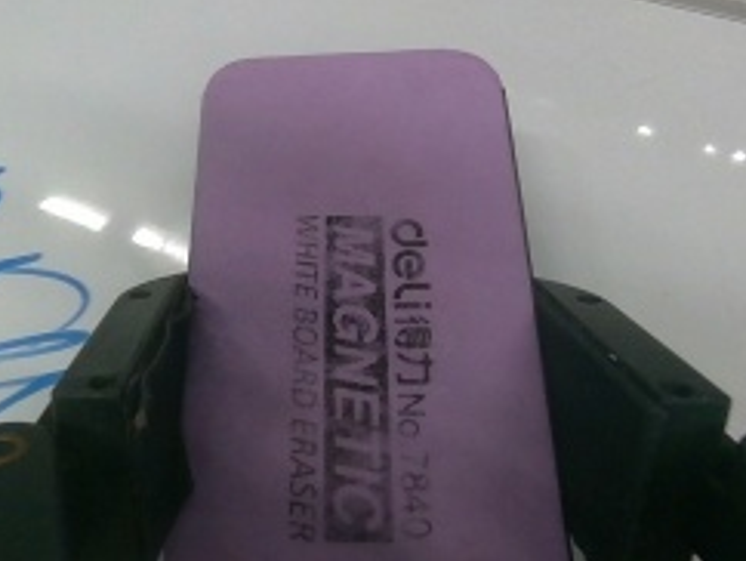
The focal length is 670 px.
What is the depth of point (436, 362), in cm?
8.3
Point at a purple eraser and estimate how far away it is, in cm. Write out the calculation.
Pixel: (365, 550)
Edge pixels: (189, 359), (537, 359)
Size in pixels = 537 - 189 = 348 px
Actual size: about 4.3 cm
Depth = focal length * actual size / size in pixels = 670 * 4.3 / 348 = 8.3 cm
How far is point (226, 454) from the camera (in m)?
0.081
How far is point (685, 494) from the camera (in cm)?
6.8
